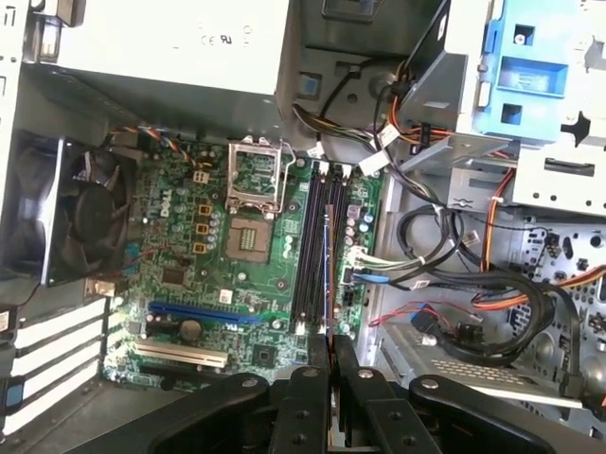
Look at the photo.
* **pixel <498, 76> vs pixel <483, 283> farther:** pixel <483, 283>
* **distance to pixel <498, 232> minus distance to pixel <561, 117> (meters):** 0.165
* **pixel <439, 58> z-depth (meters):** 0.223
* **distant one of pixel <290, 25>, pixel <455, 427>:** pixel <290, 25>
